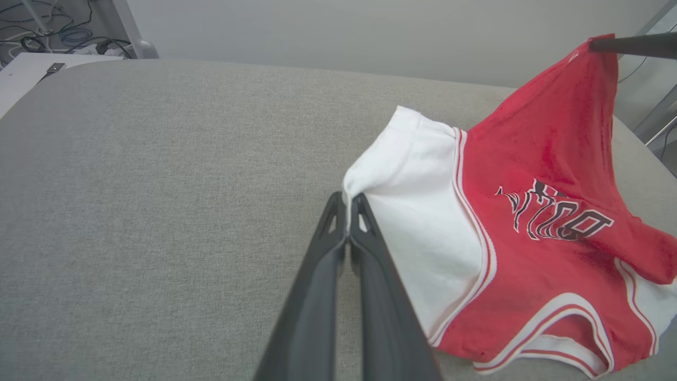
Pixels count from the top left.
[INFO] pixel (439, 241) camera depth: 15 cm
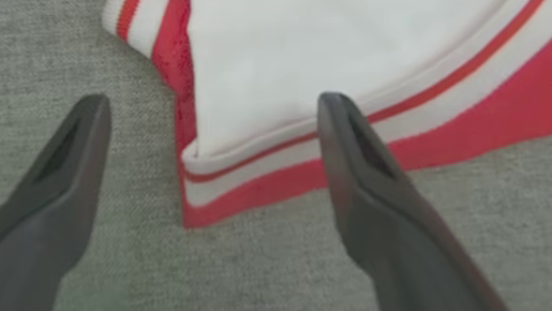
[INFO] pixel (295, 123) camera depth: 13 cm
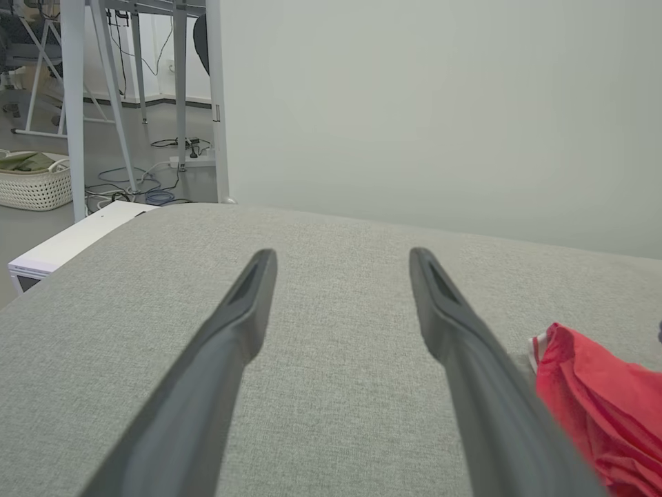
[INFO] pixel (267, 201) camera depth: 81 cm
